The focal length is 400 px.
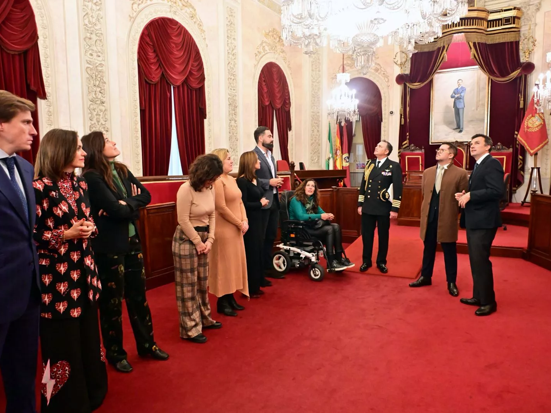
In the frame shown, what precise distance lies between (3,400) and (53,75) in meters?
3.64

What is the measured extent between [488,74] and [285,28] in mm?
6603

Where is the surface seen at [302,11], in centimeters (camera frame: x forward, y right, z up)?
(409, 27, 199)

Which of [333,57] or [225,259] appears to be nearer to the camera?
[225,259]

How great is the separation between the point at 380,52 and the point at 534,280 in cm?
718

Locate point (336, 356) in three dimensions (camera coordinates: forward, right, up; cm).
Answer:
(280, 43, -106)

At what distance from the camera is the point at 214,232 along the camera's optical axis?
327 cm

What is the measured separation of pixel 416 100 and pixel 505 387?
8572 millimetres

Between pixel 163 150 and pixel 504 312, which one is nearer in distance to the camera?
pixel 504 312

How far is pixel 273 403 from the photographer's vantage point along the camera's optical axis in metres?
2.27

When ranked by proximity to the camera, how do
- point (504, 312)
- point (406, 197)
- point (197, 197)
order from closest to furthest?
point (197, 197), point (504, 312), point (406, 197)

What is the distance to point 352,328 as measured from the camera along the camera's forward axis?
10.8 feet

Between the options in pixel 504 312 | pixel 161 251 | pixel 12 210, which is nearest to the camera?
pixel 12 210

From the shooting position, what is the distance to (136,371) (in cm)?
263

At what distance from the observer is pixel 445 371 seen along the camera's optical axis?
2.58 m

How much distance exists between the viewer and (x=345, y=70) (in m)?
10.4

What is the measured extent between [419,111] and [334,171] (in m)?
3.86

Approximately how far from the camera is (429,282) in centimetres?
439

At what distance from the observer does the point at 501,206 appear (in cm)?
734

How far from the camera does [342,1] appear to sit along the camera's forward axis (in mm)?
4346

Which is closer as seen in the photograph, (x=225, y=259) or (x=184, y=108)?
(x=225, y=259)

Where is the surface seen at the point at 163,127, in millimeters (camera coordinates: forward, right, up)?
(6305, -1746, 1237)

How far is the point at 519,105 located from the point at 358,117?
143 inches
